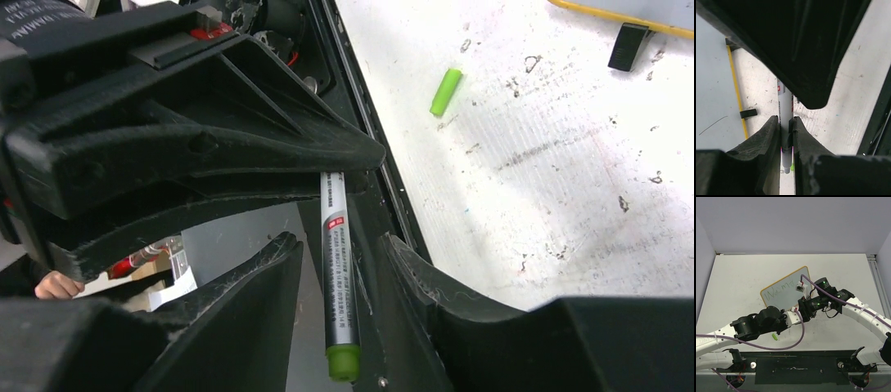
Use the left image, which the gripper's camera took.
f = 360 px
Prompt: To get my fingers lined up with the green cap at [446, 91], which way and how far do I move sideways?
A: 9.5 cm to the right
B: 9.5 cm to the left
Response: A

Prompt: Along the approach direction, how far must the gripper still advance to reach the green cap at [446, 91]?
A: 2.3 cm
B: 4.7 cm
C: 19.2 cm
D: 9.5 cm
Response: C

